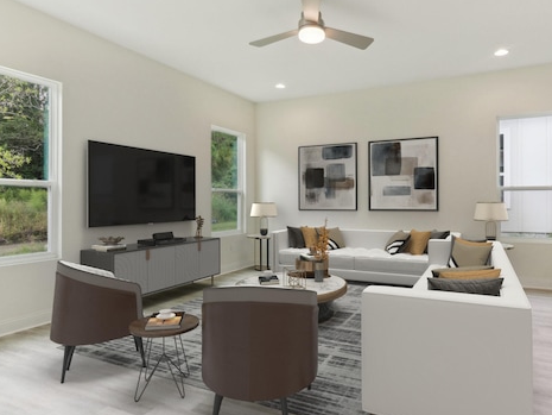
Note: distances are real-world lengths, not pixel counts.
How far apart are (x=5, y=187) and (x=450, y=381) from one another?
13.4ft

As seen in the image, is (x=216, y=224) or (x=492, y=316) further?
(x=216, y=224)

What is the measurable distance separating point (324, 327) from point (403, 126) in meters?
3.63

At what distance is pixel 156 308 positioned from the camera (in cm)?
439

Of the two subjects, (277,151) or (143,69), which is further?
(277,151)

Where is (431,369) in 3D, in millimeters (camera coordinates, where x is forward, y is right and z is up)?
(1754, 776, -803)

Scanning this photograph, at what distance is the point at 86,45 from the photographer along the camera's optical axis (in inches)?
167

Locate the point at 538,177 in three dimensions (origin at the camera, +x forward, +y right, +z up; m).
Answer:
(4.81, 3.74, 0.42)

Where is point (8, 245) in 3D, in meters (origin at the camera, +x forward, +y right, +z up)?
(3.80, -2.52, -0.36)

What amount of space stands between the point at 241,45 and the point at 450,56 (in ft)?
8.66

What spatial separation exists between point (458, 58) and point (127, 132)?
4.32 meters

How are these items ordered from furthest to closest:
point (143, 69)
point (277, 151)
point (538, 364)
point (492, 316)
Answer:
point (277, 151)
point (143, 69)
point (538, 364)
point (492, 316)

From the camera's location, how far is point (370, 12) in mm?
3434

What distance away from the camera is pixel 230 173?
6.63 meters

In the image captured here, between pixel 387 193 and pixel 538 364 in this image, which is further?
pixel 387 193

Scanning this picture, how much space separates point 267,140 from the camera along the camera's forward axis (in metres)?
6.92

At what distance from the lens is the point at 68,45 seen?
161 inches

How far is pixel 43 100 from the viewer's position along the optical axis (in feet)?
13.2

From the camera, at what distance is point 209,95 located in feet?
19.5

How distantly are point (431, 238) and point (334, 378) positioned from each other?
125 inches

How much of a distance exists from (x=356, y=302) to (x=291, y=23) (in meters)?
3.18

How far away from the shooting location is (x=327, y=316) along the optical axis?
3.72 metres

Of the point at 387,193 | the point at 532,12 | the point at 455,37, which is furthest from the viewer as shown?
the point at 387,193
